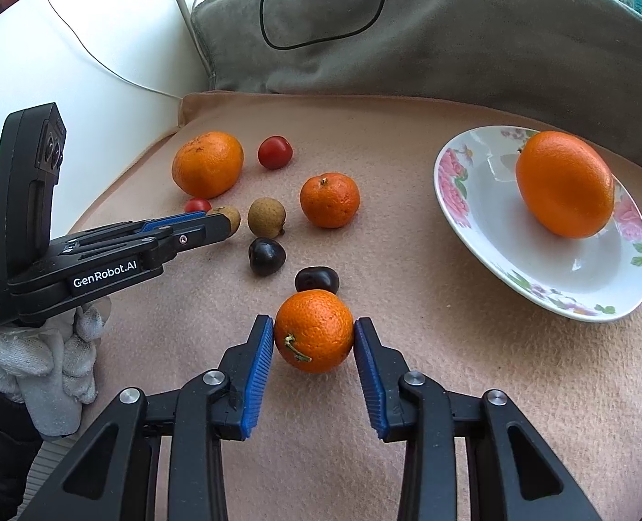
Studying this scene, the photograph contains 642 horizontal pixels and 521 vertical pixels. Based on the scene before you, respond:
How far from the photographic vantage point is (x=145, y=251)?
0.374 ft

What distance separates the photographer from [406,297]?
0.152 meters

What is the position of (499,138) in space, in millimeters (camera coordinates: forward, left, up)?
(183, -148, 98)

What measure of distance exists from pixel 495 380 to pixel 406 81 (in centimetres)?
28.4

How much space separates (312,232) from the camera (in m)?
0.197

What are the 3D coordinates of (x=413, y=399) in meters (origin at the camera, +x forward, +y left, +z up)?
(0.071, -0.027, -0.040)

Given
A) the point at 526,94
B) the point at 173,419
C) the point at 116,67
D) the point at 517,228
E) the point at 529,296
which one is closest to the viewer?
the point at 173,419

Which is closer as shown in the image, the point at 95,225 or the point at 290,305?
the point at 290,305

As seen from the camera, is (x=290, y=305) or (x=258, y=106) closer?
(x=290, y=305)

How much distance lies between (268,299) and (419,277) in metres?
0.090

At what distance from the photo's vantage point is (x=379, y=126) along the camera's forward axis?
26.3cm

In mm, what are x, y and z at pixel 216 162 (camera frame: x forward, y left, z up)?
(226, 92, 86)

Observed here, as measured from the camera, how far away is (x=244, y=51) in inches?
12.83

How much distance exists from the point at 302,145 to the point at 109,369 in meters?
0.268

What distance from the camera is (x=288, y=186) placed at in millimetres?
236

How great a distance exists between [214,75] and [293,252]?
0.394m

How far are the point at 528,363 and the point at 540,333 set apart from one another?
1.9 cm

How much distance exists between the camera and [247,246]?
20.0 centimetres

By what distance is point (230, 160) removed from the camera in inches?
9.26

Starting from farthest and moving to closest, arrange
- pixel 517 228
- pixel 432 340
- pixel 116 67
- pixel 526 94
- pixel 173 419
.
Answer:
1. pixel 116 67
2. pixel 526 94
3. pixel 517 228
4. pixel 432 340
5. pixel 173 419

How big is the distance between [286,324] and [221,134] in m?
0.206

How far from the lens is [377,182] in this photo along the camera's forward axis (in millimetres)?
214

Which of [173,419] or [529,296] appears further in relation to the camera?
[529,296]
